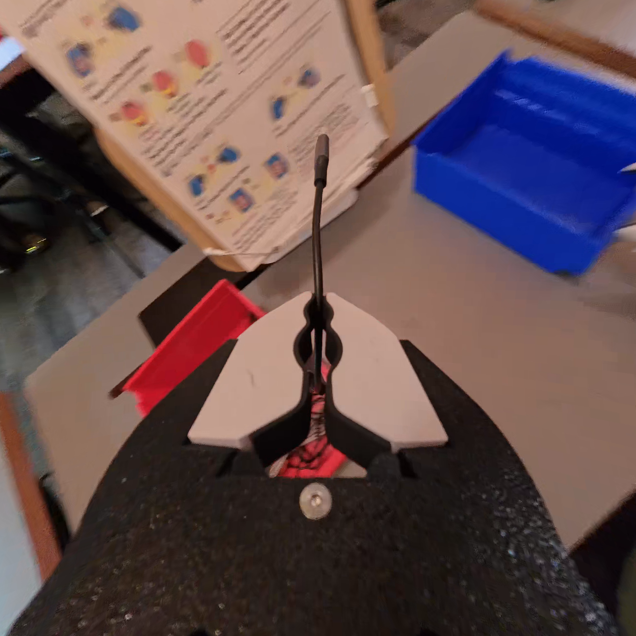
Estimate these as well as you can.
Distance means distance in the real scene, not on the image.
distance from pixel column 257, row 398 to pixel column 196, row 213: 32.6 centimeters.
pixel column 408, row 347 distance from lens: 9.1 centimeters.
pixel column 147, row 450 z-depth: 6.1 centimeters.
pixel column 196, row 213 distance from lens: 32.9 centimeters.
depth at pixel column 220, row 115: 29.6 centimeters.
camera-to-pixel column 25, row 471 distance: 46.3 centimeters.
